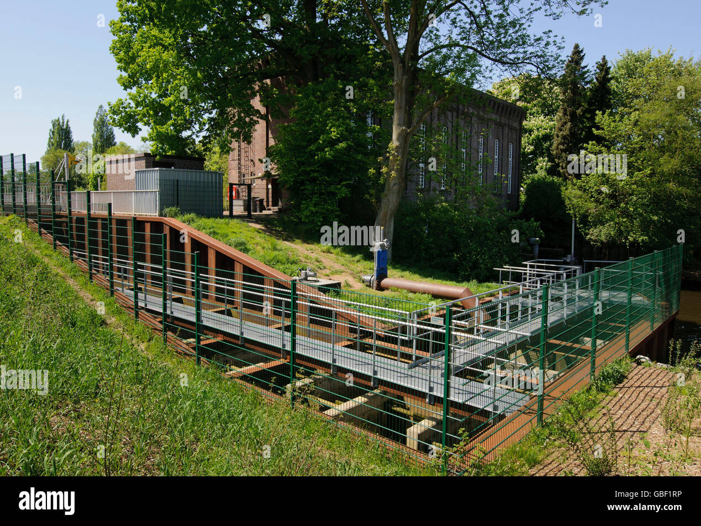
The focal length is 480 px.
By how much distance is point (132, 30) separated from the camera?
24.1 metres

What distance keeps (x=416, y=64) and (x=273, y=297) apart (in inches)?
651

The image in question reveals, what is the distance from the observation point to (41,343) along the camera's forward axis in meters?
8.10

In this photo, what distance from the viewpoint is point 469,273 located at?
21.1 meters

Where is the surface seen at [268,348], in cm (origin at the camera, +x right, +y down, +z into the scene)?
(-174, 182, 1016)

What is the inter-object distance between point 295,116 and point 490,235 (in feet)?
33.8

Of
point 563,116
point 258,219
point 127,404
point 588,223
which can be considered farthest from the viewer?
point 563,116

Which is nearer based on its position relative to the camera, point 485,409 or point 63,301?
point 485,409

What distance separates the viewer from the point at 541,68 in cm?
2078

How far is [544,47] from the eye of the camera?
66.9ft

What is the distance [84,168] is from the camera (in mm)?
28207

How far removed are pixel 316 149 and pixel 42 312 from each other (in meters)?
13.8

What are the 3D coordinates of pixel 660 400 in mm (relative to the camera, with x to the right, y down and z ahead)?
(5204, 2315, 8012)

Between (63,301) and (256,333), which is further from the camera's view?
(63,301)

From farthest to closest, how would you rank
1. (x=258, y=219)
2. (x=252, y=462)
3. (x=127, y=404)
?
1. (x=258, y=219)
2. (x=127, y=404)
3. (x=252, y=462)

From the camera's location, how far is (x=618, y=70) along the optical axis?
48.7m

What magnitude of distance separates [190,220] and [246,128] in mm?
9314

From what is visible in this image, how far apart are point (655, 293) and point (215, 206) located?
14.7 meters

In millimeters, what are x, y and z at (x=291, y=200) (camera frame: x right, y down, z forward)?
(-2777, -2918, 22403)

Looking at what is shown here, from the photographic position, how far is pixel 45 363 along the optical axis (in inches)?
285

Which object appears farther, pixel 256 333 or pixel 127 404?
pixel 256 333

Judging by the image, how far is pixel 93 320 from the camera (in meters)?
11.1

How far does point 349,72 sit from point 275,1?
4.61 metres
